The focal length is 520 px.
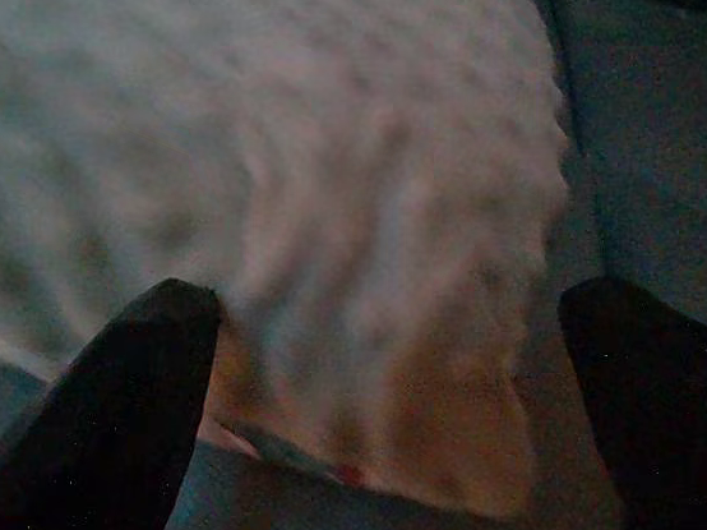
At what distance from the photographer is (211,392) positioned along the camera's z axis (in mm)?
105

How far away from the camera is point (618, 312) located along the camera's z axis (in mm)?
84

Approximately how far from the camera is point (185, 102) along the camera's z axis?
114 mm

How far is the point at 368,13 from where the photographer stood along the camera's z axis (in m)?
0.151

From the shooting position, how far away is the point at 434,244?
10.0 cm

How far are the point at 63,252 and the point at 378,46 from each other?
3.63 inches

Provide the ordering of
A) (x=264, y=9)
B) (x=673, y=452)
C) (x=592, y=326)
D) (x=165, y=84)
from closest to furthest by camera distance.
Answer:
(x=673, y=452)
(x=592, y=326)
(x=165, y=84)
(x=264, y=9)

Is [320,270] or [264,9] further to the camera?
[264,9]

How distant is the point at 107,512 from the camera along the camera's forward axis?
0.061m

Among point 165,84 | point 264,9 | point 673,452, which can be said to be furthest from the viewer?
point 264,9

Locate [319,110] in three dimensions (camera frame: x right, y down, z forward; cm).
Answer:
(-0.7, -3.2, 10.7)

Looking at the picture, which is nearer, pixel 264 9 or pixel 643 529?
pixel 643 529

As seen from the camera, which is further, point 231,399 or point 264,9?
point 264,9

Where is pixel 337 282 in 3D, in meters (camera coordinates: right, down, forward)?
(-0.003, 0.003, 0.096)

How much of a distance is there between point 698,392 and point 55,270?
0.104 meters

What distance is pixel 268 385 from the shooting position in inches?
3.88

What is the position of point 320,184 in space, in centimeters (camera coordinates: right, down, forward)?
(-0.6, -1.6, 9.9)

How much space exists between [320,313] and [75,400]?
4.5 centimetres

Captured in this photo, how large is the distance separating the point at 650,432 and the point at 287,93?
0.090 metres

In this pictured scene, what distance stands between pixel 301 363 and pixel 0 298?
0.188 feet

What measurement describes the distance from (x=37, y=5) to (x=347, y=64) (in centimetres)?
7.0

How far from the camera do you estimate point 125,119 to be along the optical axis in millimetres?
100

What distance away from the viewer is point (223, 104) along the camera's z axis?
0.366 ft
